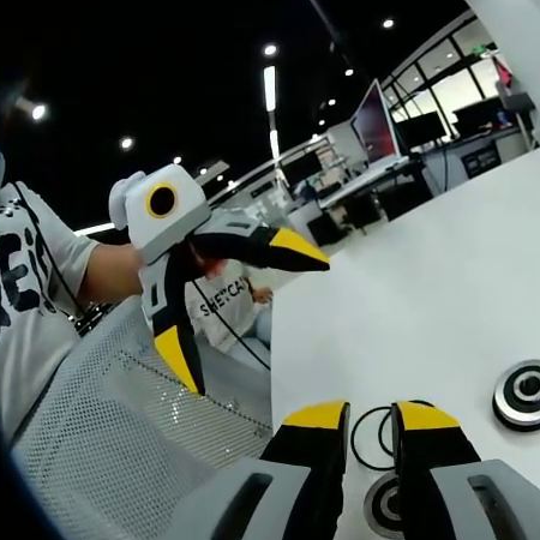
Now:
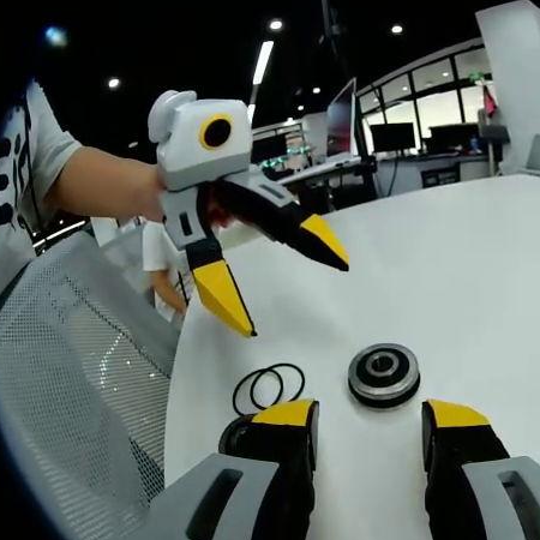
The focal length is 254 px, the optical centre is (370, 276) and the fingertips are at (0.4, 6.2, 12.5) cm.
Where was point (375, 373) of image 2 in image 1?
[523, 397]
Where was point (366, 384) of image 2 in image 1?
[513, 408]
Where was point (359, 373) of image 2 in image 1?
[506, 397]
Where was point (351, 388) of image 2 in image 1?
[496, 412]
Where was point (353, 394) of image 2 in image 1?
[498, 418]
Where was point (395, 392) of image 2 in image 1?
out of view
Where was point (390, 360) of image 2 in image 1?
[538, 382]
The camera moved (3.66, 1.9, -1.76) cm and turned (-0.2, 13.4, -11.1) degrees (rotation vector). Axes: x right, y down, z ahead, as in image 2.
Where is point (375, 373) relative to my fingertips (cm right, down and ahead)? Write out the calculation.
Match in image 1: (523, 397)
Lens distortion: too large to triangulate
Depth ~ 13.5 cm
Right of the camera ~ 0.3 cm
Down from the camera ~ 5.4 cm
From the fingertips = (right, down, depth) - fingertips = (0.3, 5.4, 13.5) - (0.4, 6.2, 12.5) = (-0.1, -0.8, 1.0) cm
Would the fingertips close on that exact spot? maybe
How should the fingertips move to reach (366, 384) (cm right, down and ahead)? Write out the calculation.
Match in image 1: (513, 408)
Lens distortion: too large to triangulate
Depth ~ 13.2 cm
Right of the camera ~ -0.2 cm
Down from the camera ~ 6.0 cm
From the fingertips = (right, down, depth) - fingertips = (-0.2, 6.0, 13.2) - (0.4, 6.2, 12.5) = (-0.6, -0.2, 0.7) cm
Would the fingertips close on that exact spot? maybe
